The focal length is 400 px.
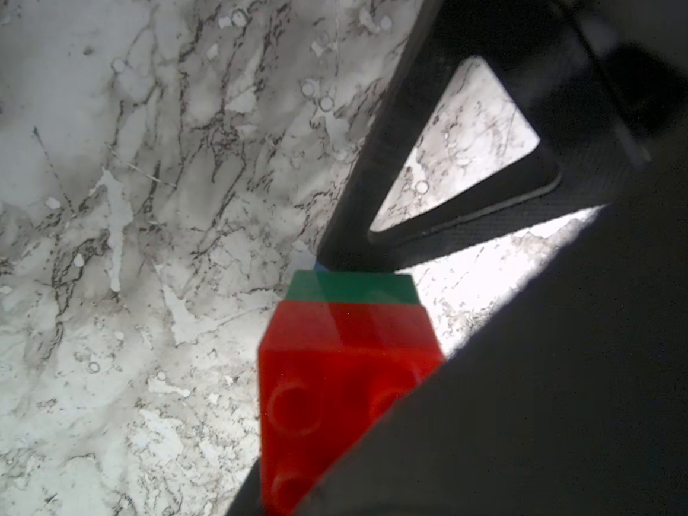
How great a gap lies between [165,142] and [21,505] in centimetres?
18.9

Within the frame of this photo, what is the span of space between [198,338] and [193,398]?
0.093ft

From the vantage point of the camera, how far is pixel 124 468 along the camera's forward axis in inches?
7.48

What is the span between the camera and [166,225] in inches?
6.04

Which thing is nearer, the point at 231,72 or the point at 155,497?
the point at 231,72

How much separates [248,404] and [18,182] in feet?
0.406

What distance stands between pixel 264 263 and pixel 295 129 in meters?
0.050

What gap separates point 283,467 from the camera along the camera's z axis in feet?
0.230

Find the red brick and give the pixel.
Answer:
(328, 379)

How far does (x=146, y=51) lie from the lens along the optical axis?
134 mm

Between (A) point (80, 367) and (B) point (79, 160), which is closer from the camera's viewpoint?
(B) point (79, 160)

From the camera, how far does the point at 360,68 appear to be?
13.7cm

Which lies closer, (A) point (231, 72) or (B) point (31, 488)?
(A) point (231, 72)

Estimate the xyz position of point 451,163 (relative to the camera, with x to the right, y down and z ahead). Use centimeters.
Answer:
(4.0, -3.3, 14.7)

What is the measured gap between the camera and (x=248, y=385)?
0.575 feet

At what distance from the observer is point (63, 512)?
198 mm

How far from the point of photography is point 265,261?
6.23 inches

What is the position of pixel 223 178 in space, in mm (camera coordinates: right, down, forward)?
(-45, -28, 148)
